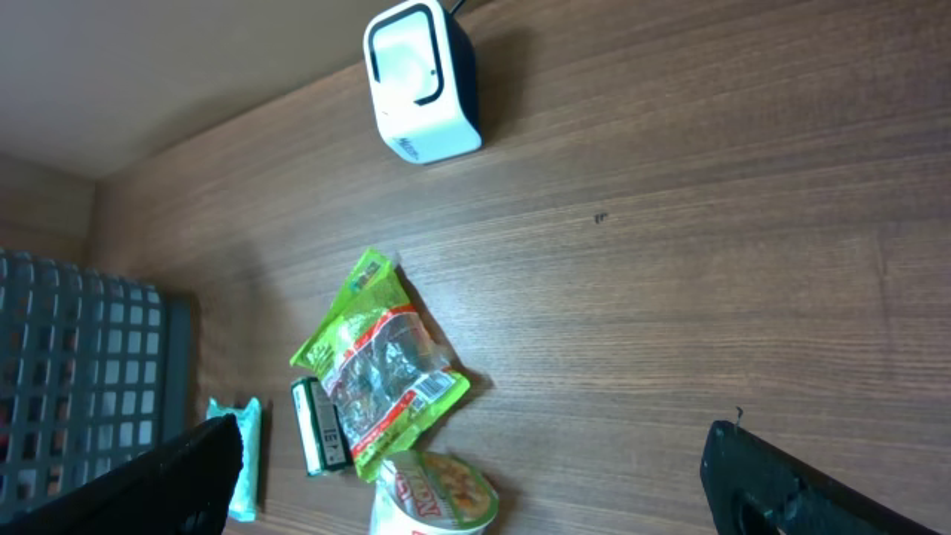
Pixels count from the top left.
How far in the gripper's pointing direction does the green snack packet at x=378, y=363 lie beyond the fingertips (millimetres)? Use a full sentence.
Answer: The approach-axis offset between the TCP and the green snack packet at x=378, y=363 is 287 millimetres.
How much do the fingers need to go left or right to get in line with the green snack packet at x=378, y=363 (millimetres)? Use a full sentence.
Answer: The TCP must translate sideways to align with the green snack packet at x=378, y=363, by 86 millimetres to the left.
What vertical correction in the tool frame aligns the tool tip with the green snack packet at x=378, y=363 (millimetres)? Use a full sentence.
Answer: The up/down move of the end effector in its own frame that lines it up with the green snack packet at x=378, y=363 is 189 millimetres down.
